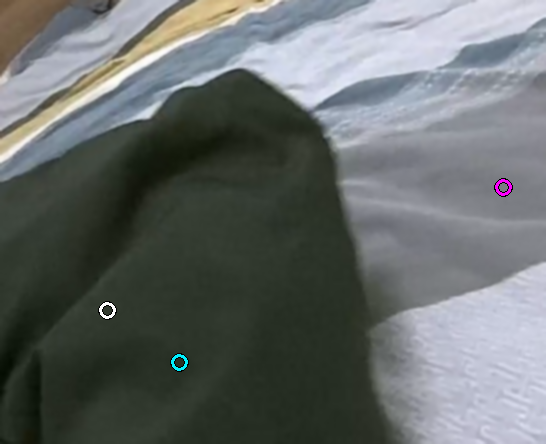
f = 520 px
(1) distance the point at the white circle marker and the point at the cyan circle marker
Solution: Around 2.0 cm, point to point.
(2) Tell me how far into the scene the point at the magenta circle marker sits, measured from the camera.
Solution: Depth: 22.4 cm.
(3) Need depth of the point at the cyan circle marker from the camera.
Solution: The camera is 9.9 cm from the point at the cyan circle marker.
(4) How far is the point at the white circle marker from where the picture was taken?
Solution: Its depth is about 10.4 cm.
